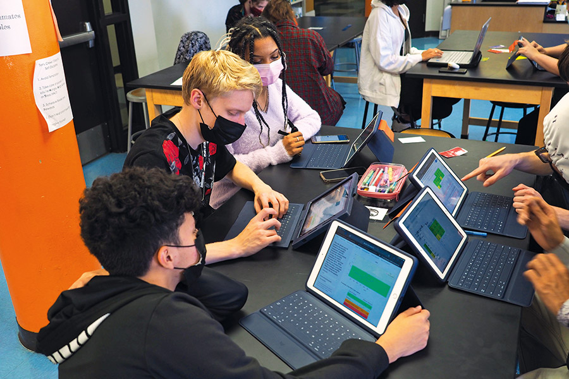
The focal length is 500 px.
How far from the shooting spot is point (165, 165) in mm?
1780

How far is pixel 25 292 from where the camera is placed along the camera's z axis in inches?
89.4

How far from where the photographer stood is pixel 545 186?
2.23m

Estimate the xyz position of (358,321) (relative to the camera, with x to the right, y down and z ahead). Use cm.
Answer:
(19, 35, 132)

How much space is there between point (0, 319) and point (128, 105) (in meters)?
2.68

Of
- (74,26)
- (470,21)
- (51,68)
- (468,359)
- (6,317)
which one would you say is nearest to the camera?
(468,359)

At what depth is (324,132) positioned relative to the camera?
2.81 metres

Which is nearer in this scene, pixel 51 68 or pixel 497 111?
pixel 51 68

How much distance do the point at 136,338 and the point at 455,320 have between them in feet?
2.77

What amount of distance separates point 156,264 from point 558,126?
1698 millimetres

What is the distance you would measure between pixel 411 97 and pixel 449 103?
0.32 metres

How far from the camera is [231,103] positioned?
6.06 feet

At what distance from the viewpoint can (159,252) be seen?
1041mm

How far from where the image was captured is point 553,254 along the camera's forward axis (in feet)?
4.84

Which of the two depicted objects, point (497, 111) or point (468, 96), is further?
point (497, 111)

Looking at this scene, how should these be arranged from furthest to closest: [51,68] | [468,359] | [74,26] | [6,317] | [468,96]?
[74,26], [468,96], [6,317], [51,68], [468,359]

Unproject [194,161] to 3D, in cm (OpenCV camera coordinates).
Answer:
(-35, -11, 199)

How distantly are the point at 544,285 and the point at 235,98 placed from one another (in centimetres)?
117

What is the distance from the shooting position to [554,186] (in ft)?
7.14

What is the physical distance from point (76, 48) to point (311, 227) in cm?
332

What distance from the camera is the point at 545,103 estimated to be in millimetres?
3291

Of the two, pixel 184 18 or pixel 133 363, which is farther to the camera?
pixel 184 18

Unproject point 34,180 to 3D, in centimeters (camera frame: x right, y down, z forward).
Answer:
(-104, -4, 210)
